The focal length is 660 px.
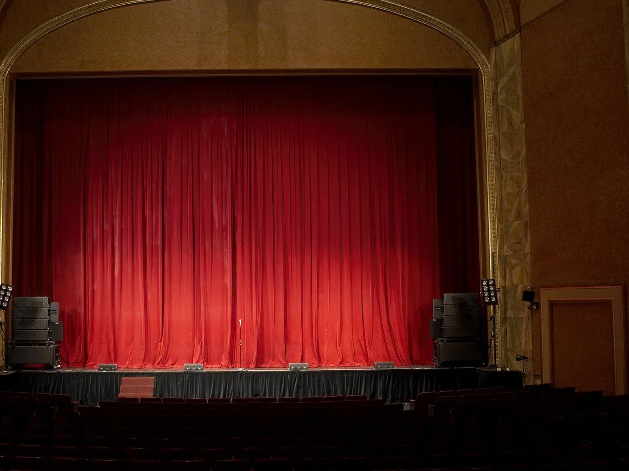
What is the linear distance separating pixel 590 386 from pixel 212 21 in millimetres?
10043

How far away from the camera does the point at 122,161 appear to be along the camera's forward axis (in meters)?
15.1

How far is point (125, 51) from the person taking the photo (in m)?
13.7

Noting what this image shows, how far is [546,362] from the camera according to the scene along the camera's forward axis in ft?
40.9

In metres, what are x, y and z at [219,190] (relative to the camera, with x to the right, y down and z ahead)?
(-2.20, -1.04, 15.31)

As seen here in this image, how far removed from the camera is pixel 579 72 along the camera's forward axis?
471 inches

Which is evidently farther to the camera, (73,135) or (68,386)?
(73,135)

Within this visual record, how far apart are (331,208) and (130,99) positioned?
5349 mm

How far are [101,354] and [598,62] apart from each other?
11.4m

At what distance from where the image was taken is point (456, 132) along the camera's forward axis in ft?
51.6

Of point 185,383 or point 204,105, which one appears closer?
point 185,383

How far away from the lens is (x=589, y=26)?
11.8 m

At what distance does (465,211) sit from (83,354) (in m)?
9.27

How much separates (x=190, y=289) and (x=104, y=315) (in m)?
2.02

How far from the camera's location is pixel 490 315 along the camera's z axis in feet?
46.2

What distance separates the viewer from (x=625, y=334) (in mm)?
11064

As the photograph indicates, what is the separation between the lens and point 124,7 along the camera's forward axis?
13.8 m

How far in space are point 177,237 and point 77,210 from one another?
94.2 inches

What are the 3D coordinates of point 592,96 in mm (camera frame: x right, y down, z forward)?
(4653, -2344, 11681)

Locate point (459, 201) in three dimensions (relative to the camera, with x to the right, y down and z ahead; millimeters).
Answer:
(3287, -780, 15568)

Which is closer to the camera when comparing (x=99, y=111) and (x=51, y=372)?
(x=51, y=372)
